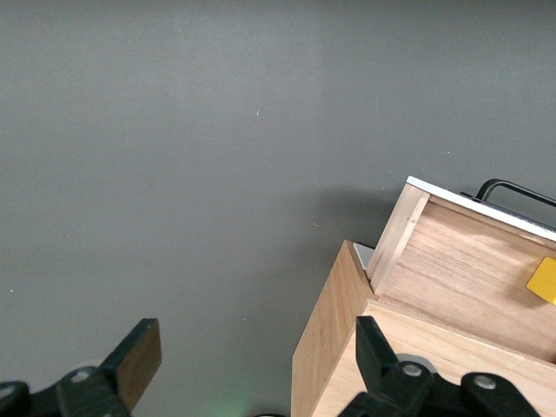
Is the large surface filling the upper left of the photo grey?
Yes, it is grey

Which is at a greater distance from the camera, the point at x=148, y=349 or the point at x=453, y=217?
The point at x=453, y=217.

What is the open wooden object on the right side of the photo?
A wooden drawer

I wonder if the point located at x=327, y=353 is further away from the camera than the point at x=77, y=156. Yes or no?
No.

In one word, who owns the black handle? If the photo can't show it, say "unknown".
Unknown

